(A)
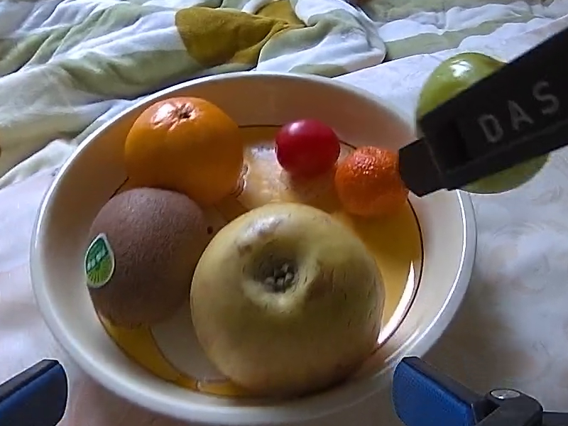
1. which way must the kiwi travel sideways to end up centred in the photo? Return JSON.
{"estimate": "right"}
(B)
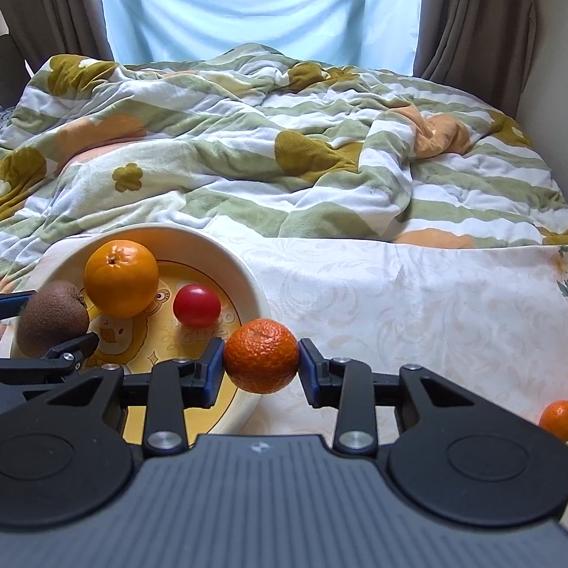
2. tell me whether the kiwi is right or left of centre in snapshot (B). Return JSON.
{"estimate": "left"}
